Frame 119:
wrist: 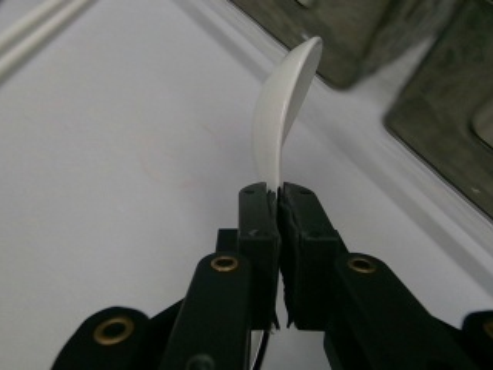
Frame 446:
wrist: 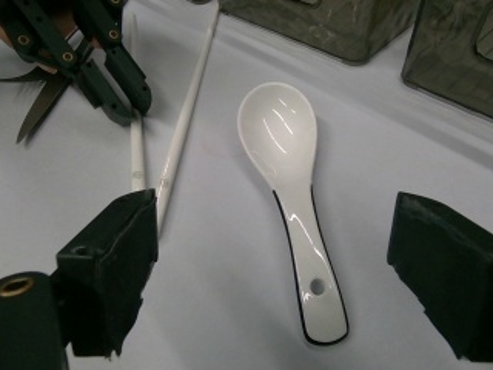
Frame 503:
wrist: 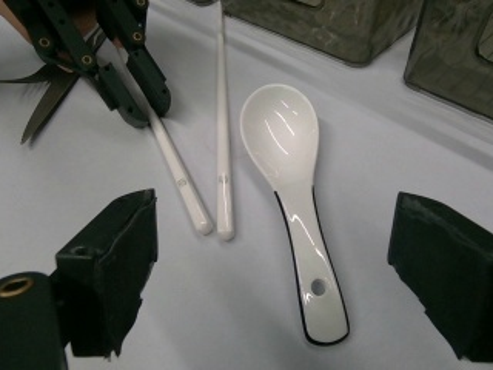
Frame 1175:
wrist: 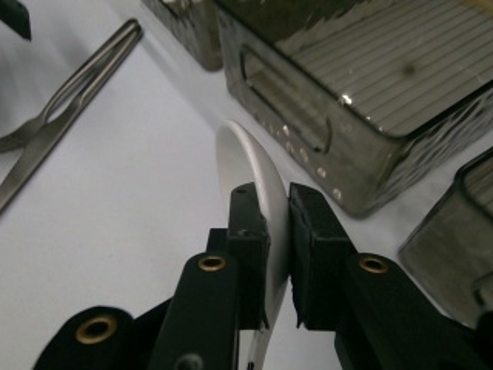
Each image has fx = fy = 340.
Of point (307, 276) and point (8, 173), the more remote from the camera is point (8, 173).
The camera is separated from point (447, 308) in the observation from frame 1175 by 0.17 meters.
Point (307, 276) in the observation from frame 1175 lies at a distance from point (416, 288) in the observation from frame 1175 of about 0.02 meters.
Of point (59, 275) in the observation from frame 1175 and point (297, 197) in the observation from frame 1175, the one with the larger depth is point (59, 275) in the observation from frame 1175.
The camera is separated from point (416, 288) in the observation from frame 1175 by 0.06 meters.
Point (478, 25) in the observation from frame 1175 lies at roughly 0.29 meters from the camera.
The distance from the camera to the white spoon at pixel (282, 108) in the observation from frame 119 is 0.11 meters.
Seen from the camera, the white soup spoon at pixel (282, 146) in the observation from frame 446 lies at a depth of 0.19 meters.
